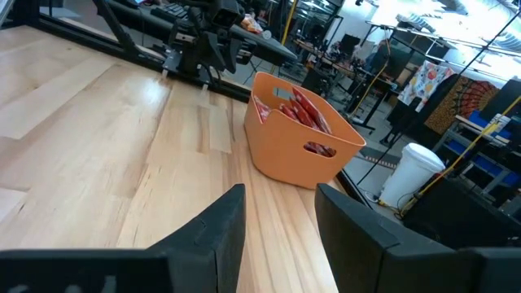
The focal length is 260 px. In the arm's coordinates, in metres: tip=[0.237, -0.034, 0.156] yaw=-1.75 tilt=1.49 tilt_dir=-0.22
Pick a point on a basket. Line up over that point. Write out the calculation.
Basket: at (301, 150)
Going straight down, the gripper lands: below the image
Gap right in the image: about 0.104 m
Gap up in the image: about 0.290 m
Image right, in the arm's axes = (cos(yaw), sin(yaw)) = (cos(-1.75), sin(-1.75)) = (-0.178, -0.984)
Image up, in the arm's axes = (-sin(yaw), cos(yaw)) = (0.984, -0.178)
Move = gap right * image right + gap up * image up = 0.104 * (-0.178, -0.984) + 0.290 * (0.984, -0.178) = (0.267, -0.154) m
Goal = tip + move = (0.237, -0.034) + (0.267, -0.154) = (0.504, -0.188) m
Length of the move = sqrt(0.267^2 + (-0.154)^2) = 0.308 m
Already lined up (within 0.02 m)? 0.308 >= 0.02, so no
